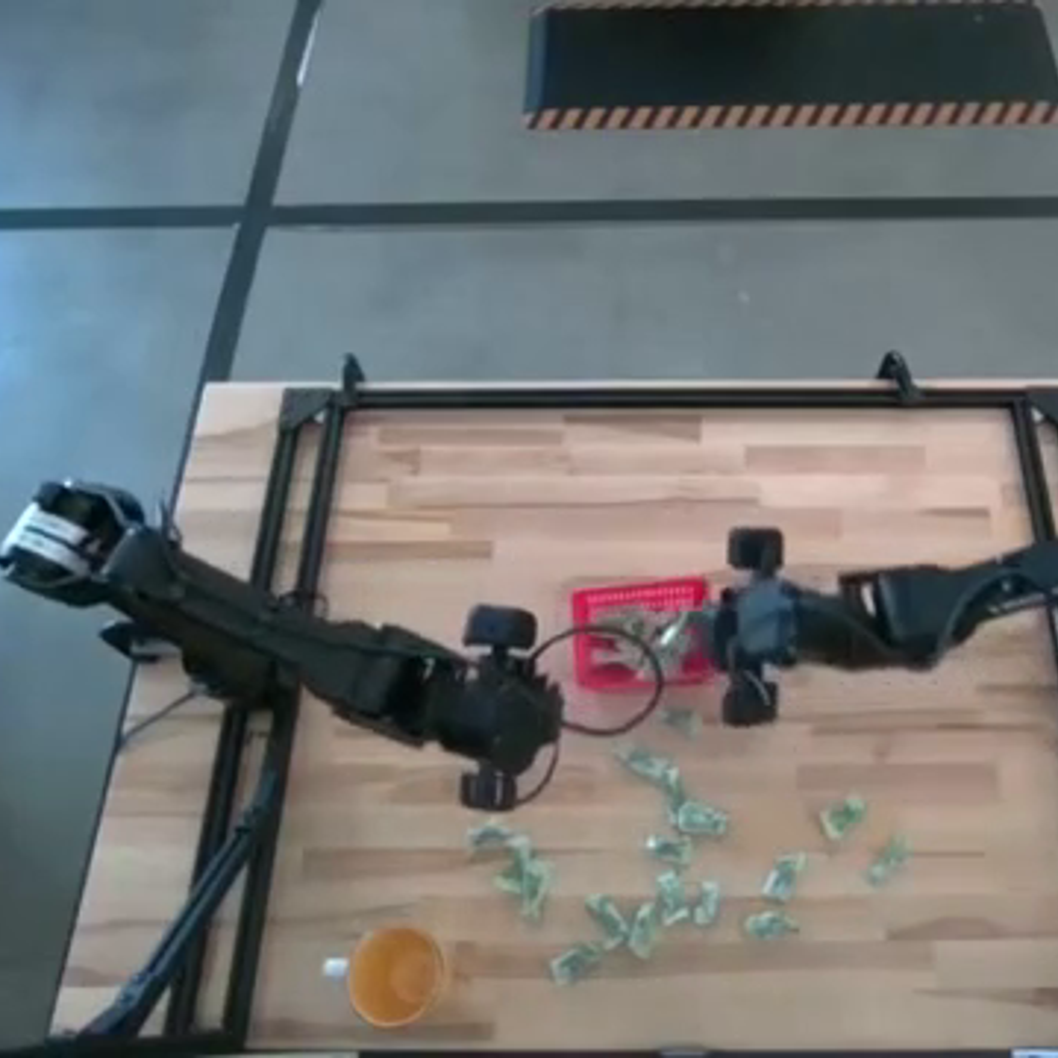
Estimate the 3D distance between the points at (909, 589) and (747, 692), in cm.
19.2
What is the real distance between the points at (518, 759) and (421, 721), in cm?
8.2
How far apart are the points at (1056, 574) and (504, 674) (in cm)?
49.1
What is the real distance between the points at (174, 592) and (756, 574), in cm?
49.4
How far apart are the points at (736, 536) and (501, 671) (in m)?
0.25
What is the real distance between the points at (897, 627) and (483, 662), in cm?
38.6
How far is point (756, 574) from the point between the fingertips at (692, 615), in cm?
9.9
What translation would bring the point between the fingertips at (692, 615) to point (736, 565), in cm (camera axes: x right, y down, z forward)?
3.8, -5.4, -8.1
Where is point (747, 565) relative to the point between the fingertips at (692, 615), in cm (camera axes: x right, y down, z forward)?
4.9, -5.4, -8.6
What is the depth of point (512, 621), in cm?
86.8
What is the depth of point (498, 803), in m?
0.84
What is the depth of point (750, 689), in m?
0.87
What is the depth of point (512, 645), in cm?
86.4
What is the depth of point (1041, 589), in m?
0.70
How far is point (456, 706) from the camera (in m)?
0.73
